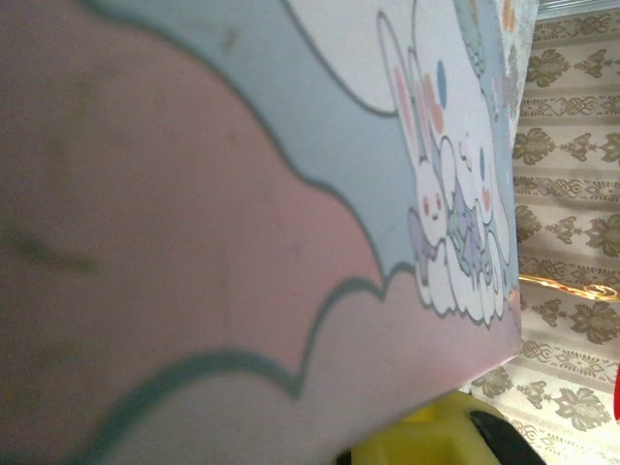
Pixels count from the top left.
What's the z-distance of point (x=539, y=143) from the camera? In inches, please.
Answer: 26.2
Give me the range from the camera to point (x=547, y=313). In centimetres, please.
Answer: 63.1
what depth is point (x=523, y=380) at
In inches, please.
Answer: 25.3
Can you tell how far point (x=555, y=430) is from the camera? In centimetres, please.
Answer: 60.9
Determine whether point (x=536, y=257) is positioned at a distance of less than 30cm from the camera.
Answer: No.
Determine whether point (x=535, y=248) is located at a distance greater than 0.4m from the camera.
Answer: Yes.
